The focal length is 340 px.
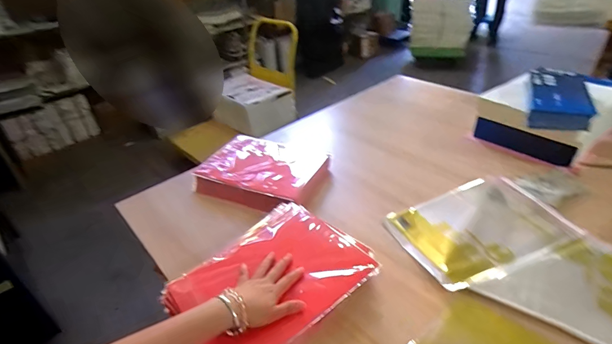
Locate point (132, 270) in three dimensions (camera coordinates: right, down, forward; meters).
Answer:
(-0.909, 0.517, 1.792)

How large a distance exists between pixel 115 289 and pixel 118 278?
2.26 inches

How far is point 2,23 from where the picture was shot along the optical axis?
6.444 feet

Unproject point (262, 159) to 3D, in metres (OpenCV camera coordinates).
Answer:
(-0.112, -0.033, 0.881)

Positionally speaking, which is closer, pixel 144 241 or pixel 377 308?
pixel 377 308

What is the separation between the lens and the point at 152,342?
422 mm

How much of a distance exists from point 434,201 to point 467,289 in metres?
0.241

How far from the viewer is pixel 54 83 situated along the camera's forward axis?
7.493 ft

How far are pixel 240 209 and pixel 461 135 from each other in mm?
654

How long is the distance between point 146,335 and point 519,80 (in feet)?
3.665

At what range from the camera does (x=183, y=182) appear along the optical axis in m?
0.871

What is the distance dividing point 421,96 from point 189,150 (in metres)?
1.623

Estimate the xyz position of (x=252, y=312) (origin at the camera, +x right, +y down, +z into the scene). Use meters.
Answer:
(-0.078, 0.203, 0.495)

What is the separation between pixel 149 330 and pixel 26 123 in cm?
233.0

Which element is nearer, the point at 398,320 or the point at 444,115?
the point at 398,320

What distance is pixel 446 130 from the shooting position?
1.006 meters

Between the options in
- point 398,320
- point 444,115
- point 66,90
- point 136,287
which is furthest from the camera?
point 66,90

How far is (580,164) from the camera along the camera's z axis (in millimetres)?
871

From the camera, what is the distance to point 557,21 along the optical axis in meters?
2.085

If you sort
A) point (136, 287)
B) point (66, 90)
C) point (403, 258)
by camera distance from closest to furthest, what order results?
1. point (403, 258)
2. point (136, 287)
3. point (66, 90)

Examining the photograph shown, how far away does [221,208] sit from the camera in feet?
2.817

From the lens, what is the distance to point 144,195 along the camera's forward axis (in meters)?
0.875

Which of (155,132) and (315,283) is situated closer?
(315,283)
